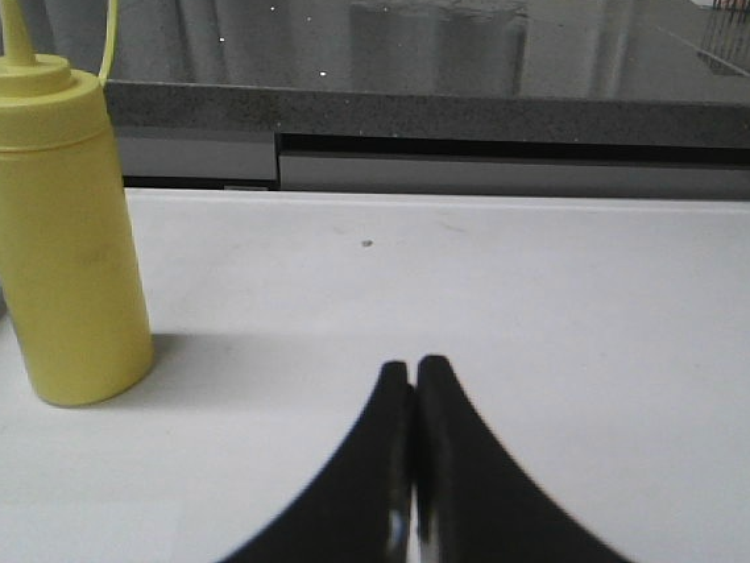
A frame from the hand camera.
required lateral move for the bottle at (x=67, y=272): left
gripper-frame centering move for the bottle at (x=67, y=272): 16.7 cm left; 5.5 cm down
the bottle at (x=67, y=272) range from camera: 30.9 cm
